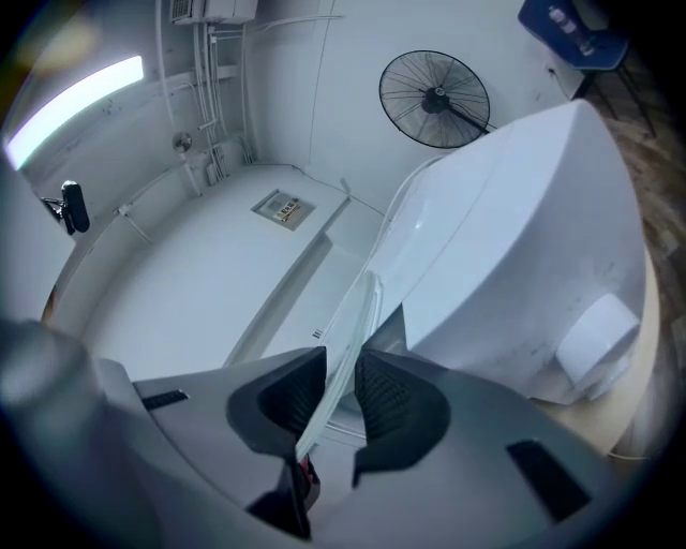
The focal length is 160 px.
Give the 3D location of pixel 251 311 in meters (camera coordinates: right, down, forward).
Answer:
(-0.628, 0.275, 0.991)

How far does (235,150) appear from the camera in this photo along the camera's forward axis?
1.52 m

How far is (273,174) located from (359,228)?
4.238 ft

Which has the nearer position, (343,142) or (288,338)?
(288,338)

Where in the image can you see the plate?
(358,310)

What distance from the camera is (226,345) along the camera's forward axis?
84.6 centimetres

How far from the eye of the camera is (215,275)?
3.420ft

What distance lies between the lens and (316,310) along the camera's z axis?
1241 mm

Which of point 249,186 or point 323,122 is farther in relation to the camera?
point 249,186

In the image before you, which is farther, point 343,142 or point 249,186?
point 249,186

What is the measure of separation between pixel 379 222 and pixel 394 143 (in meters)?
0.81

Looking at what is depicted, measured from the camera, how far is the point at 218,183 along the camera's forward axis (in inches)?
59.69

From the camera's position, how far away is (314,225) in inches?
57.36

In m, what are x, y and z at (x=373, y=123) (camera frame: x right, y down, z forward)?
(0.258, -1.296, 1.124)

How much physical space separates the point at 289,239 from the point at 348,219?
66.3 cm

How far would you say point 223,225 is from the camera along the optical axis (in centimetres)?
126.2

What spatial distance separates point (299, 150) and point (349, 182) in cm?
71.1

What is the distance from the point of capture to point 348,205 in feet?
5.73
